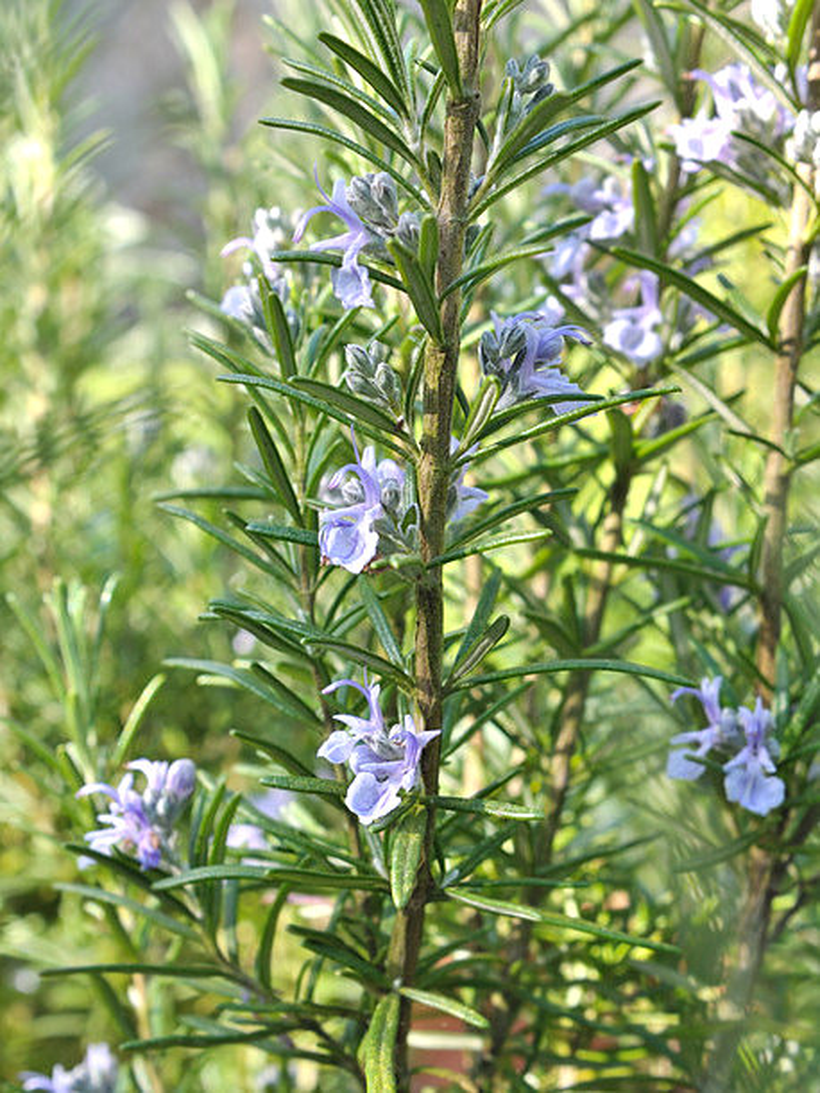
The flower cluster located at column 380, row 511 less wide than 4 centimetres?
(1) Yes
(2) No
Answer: (1) Yes
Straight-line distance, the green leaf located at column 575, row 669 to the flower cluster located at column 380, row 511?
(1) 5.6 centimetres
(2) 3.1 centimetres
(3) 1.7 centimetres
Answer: (2) 3.1 centimetres
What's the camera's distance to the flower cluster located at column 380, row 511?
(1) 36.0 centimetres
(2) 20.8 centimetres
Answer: (2) 20.8 centimetres
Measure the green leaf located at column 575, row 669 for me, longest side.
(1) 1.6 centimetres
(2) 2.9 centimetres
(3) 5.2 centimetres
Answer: (2) 2.9 centimetres
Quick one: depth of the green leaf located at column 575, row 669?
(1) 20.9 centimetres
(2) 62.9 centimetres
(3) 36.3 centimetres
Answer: (1) 20.9 centimetres
